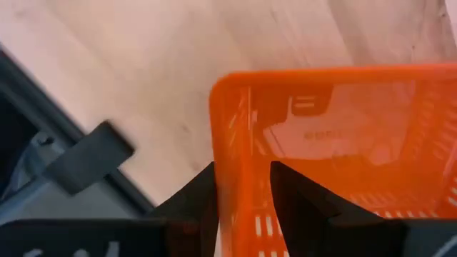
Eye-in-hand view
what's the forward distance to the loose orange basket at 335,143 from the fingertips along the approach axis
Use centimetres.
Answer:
2.5
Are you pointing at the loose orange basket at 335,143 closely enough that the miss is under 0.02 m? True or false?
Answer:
False
